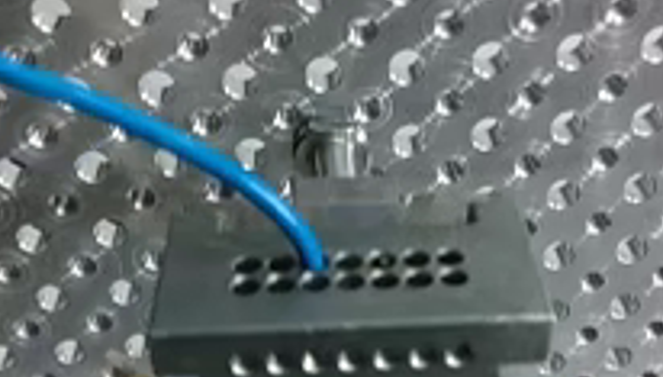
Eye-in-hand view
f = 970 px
Prompt: If I'm looking through this camera, how far away is point (403, 124) (mm)? Number only.
Response: 242

Prompt: What depth would a depth sensor at the camera report for point (526, 317) (mm)? Number only.
Response: 112

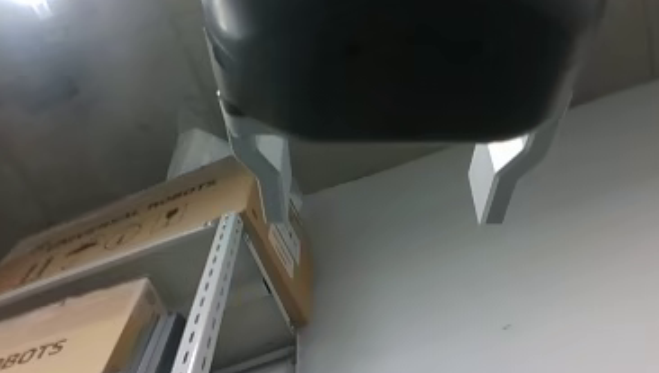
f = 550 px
Prompt: If I'm looking through this camera, how far away is point (8, 181) (mm)? Number only.
Response: 2325

Prompt: What depth would a depth sensor at the camera report for point (587, 215) (mm)? Number only.
Response: 1620

